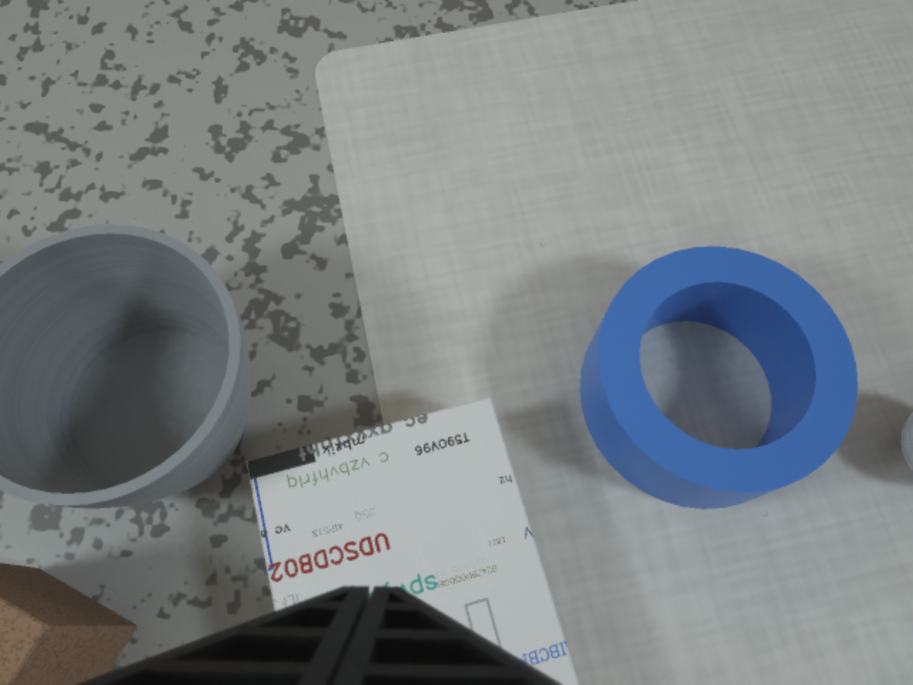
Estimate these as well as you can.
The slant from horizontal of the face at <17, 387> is 79 degrees.
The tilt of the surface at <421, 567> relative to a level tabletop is 0 degrees.
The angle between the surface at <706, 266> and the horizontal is 0 degrees.
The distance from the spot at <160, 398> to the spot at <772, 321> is 28.9 centimeters.
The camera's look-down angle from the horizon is 70 degrees.
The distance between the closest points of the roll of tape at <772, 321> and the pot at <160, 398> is 14.7 centimeters.
